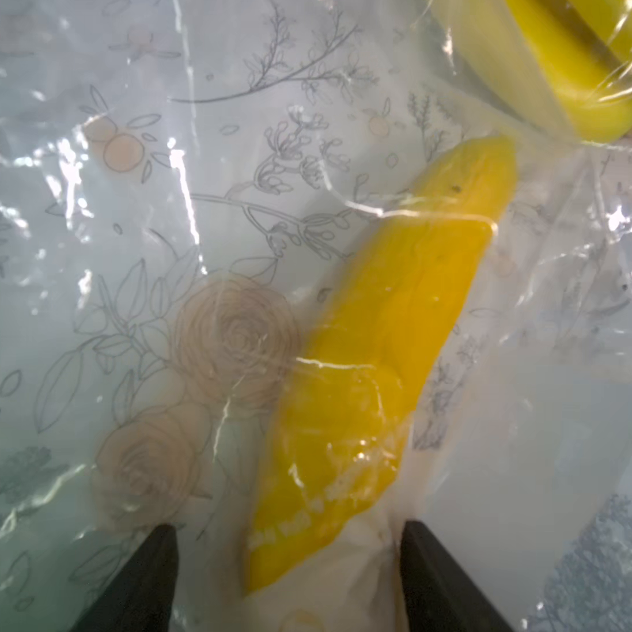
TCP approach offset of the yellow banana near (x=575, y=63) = 0.102 m.
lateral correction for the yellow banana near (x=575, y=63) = Right.
